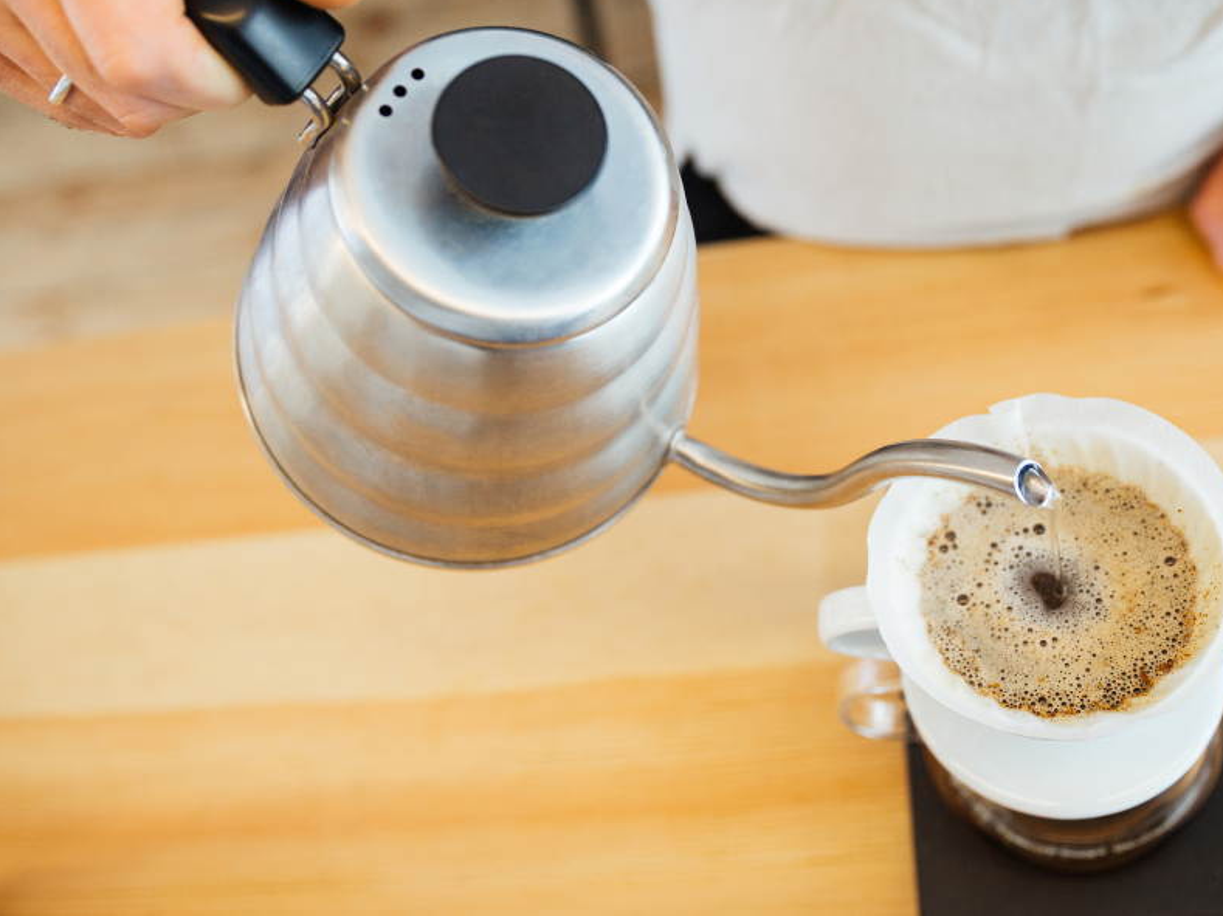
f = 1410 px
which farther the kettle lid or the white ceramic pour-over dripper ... the white ceramic pour-over dripper
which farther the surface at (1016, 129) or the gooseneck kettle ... the surface at (1016, 129)
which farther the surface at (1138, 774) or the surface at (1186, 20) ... the surface at (1186, 20)
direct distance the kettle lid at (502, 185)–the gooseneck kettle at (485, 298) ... 1.1 in
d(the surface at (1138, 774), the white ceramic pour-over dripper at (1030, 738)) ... 1.9 in
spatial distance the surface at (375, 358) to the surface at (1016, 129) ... 14.6 in
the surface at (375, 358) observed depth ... 14.5 in
